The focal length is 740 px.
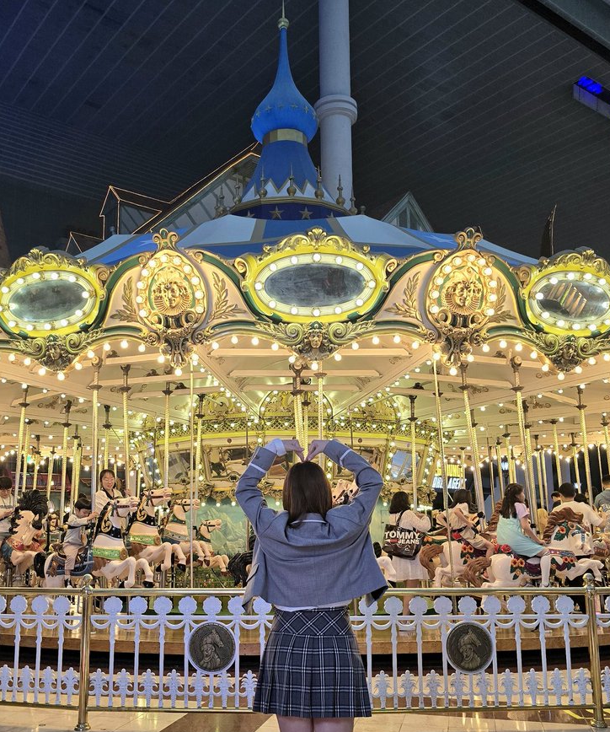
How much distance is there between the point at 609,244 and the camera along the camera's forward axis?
97.9ft

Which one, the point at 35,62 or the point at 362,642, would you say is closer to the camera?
the point at 362,642

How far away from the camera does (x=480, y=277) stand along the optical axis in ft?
25.0

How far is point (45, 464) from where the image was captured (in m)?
26.9

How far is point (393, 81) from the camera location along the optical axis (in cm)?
2204

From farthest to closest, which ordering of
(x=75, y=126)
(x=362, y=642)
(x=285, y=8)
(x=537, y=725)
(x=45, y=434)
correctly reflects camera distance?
(x=75, y=126) → (x=285, y=8) → (x=45, y=434) → (x=362, y=642) → (x=537, y=725)

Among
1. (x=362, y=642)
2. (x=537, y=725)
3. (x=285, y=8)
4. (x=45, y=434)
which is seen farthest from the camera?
(x=285, y=8)

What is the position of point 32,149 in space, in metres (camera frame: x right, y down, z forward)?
(-8.89, -7.02, 24.15)

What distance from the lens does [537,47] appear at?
822 inches

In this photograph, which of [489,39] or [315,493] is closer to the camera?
[315,493]

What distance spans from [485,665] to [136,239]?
21.6 ft

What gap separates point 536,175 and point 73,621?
2467 centimetres

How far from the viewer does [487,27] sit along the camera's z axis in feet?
65.9

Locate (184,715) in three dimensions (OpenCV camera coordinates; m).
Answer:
(-0.86, 2.47, 5.06)

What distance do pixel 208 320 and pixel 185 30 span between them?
15287mm

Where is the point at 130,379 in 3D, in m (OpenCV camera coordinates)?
(-2.72, 0.21, 11.36)

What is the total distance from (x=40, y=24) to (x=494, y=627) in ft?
66.2

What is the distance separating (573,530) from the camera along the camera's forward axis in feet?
25.3

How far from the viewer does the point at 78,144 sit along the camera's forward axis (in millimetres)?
24484

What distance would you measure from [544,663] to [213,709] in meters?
2.21

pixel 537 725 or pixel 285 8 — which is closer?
pixel 537 725

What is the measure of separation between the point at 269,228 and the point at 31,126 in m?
17.7

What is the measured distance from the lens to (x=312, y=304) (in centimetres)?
755
